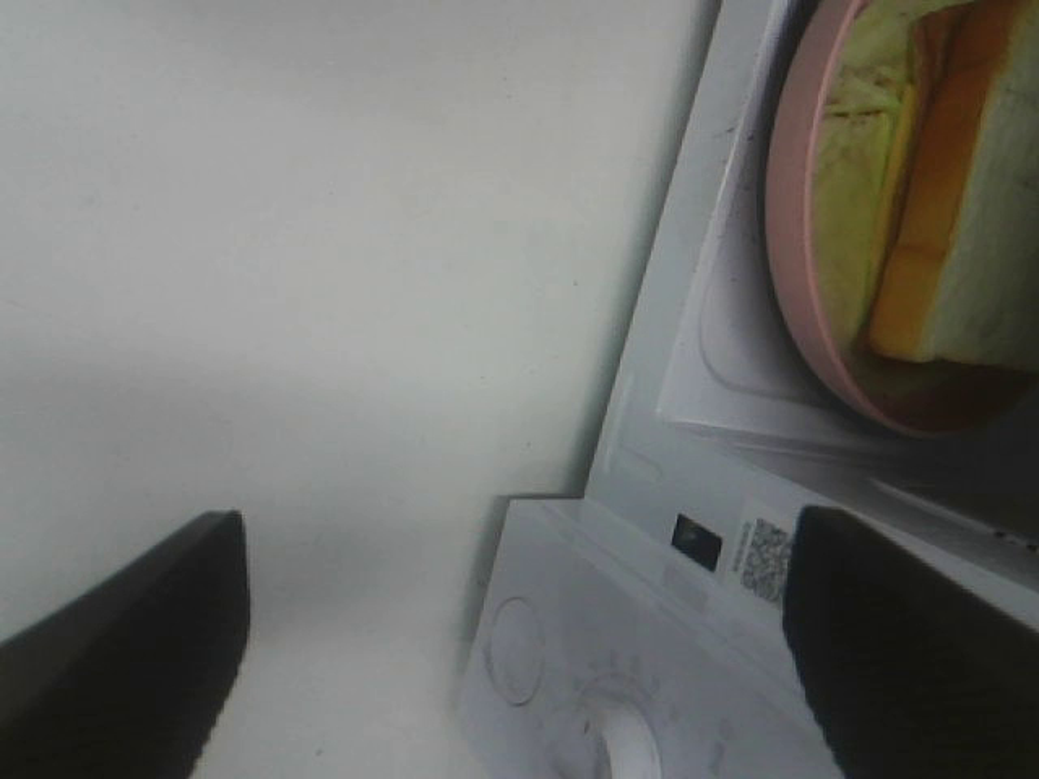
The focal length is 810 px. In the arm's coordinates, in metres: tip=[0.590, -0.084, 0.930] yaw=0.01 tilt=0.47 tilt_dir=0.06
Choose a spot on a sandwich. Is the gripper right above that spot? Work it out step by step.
Sandwich: at (934, 195)
Spot straight below the gripper: (261, 288)
Gap right in the image ≈ 0.214 m
Gap up in the image ≈ 0.030 m
Image right, in the arm's axes = (cos(yaw), sin(yaw)) = (cos(0.01), sin(0.01)) = (1.000, 0.010)
Image up, in the arm's axes = (-sin(yaw), cos(yaw)) = (-0.010, 1.000)
Move = gap right × image right + gap up × image up = 0.214 × (1.000, 0.010) + 0.030 × (-0.010, 1.000) = (0.214, 0.032) m
New position = tip + move = (0.590, -0.084) + (0.214, 0.032) = (0.804, -0.052) m
Distance to move = √(0.214² + 0.032²) = 0.216 m
Lined up (within 0.02 m)? 0.216 ≥ 0.02, so no
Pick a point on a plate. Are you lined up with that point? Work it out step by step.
Plate: at (791, 244)
Spot straight below the gripper: (261, 288)
Gap right in the image ≈ 0.164 m
Gap up in the image ≈ 0.014 m
Image right, in the arm's axes = (cos(yaw), sin(yaw)) = (cos(0.01), sin(0.01)) = (1.000, 0.010)
Image up, in the arm's axes = (-sin(yaw), cos(yaw)) = (-0.010, 1.000)
Move = gap right × image right + gap up × image up = 0.164 × (1.000, 0.010) + 0.014 × (-0.010, 1.000) = (0.164, 0.016) m
New position = tip + move = (0.590, -0.084) + (0.164, 0.016) = (0.754, -0.068) m
Distance to move = √(0.164² + 0.016²) = 0.165 m
Lined up (within 0.02 m)? 0.165 ≥ 0.02, so no
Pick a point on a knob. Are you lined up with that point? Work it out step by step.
Knob: at (625, 745)
Spot straight below the gripper: (261, 288)
Gap right in the image ≈ 0.064 m
Gap up in the image ≈ -0.109 m
Image right, in the arm's axes = (cos(yaw), sin(yaw)) = (cos(0.01), sin(0.01)) = (1.000, 0.010)
Image up, in the arm's axes = (-sin(yaw), cos(yaw)) = (-0.010, 1.000)
Move = gap right × image right + gap up × image up = 0.064 × (1.000, 0.010) + (-0.109) × (-0.010, 1.000) = (0.065, -0.108) m
New position = tip + move = (0.590, -0.084) + (0.065, -0.108) = (0.655, -0.192) m
Distance to move = √(0.065² + (-0.108)²) = 0.126 m
Lined up (within 0.02 m)? 0.126 ≥ 0.02, so no
